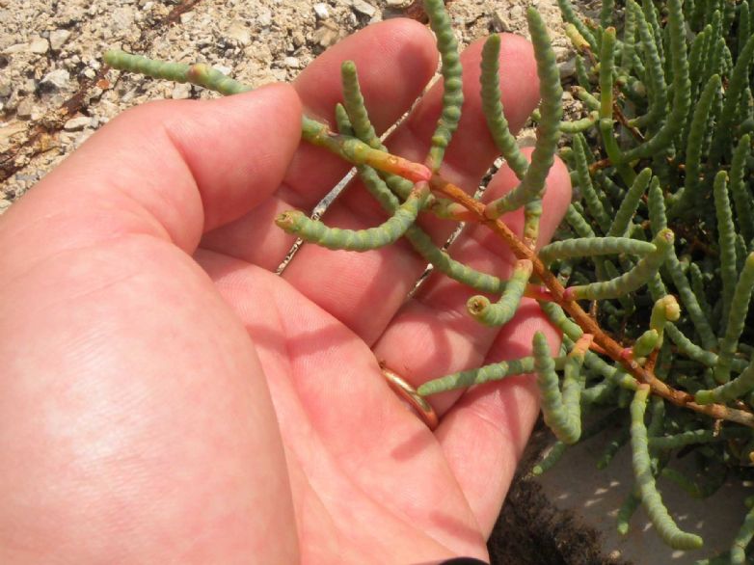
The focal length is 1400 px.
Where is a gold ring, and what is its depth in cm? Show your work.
Pixel: (411, 397)
Endpoints: (380, 363), (438, 427)
Span in pixels = √((438 - 380)² + (427 - 363)²) = 86 px
Physical span ≈ 2.0 cm
Distance from the camera = focal length × physical span / span in pixels = 1400 × 2.0 / 86 = 32.6 cm
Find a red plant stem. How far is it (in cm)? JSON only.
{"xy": [591, 323], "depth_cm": 30.0}
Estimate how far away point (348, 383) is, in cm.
31.1
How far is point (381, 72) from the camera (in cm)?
30.7
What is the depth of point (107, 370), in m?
0.262
